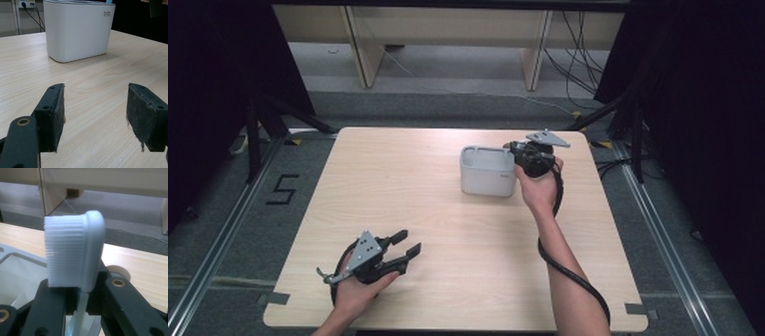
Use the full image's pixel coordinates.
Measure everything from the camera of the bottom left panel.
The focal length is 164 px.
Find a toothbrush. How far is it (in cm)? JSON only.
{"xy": [78, 250], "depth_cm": 6.0}
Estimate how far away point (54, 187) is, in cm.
163.9
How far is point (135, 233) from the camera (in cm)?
153.4
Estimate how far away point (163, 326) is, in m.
0.048
